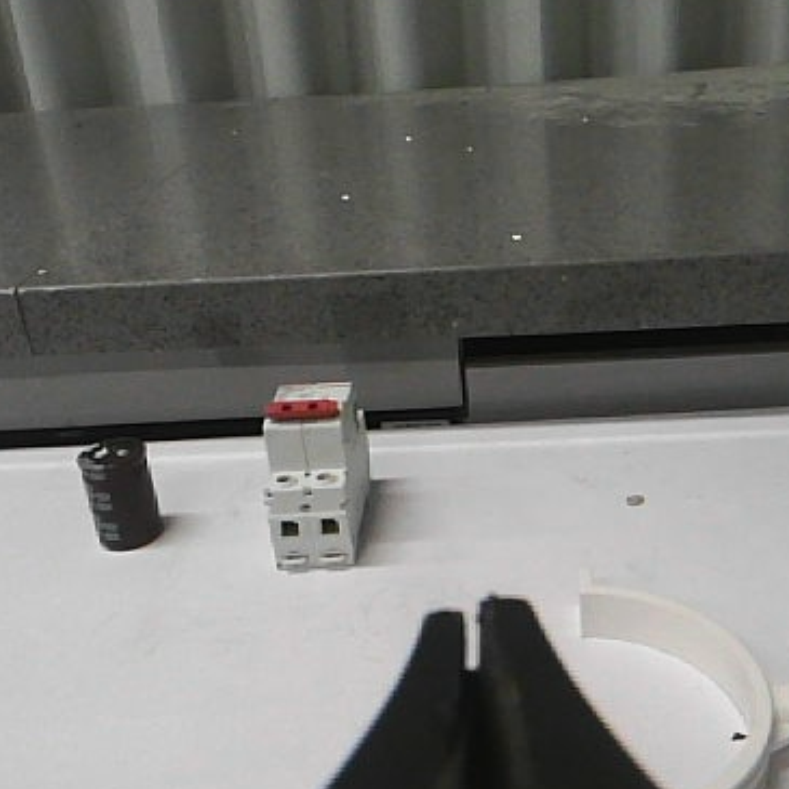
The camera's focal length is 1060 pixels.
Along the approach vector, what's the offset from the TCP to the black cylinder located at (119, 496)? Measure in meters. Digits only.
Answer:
0.348
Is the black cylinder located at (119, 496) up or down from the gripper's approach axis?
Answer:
down
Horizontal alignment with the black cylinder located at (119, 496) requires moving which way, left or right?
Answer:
left
